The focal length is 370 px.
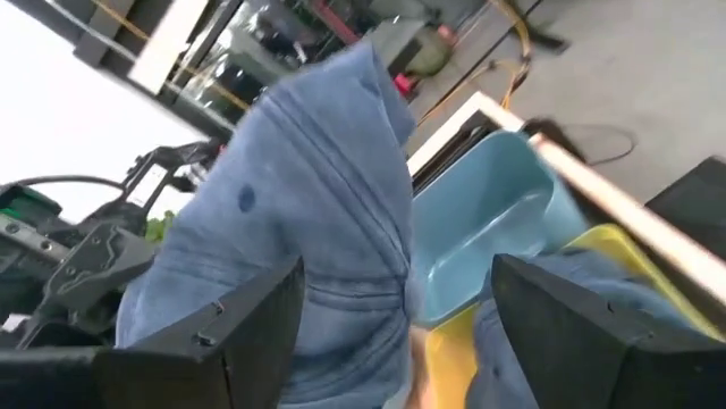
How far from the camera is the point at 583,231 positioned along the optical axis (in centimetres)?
40.1

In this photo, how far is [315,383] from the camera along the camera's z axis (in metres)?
0.12

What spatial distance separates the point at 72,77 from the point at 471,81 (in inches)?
133.54

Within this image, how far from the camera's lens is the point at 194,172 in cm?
58.1

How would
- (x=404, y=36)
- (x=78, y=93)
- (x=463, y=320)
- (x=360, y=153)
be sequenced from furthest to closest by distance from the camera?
(x=78, y=93)
(x=404, y=36)
(x=463, y=320)
(x=360, y=153)

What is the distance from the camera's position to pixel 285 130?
12.6 cm

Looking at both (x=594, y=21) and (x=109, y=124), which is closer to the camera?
(x=594, y=21)

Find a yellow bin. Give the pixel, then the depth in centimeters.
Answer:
[614,242], 36.0 centimeters

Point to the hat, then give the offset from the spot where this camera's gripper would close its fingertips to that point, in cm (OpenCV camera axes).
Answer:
[318, 216], offset (-2.7, -1.5, 0.9)

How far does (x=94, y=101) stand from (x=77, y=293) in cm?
377.3

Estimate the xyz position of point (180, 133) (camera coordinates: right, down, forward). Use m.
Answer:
(-1.880, -0.711, 3.642)

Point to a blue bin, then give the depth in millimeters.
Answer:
(488, 245), 566 millimeters

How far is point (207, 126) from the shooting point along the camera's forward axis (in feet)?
12.70

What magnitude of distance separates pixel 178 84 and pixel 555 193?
160.84 inches

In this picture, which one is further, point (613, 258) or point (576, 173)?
point (576, 173)

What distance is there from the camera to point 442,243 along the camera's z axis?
2.004 ft

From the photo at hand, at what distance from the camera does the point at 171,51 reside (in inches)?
136.82

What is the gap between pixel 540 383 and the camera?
0.08m

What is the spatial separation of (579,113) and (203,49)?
10.987 ft

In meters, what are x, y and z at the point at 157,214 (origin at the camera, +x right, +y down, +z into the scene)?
(-0.265, 0.012, 0.456)
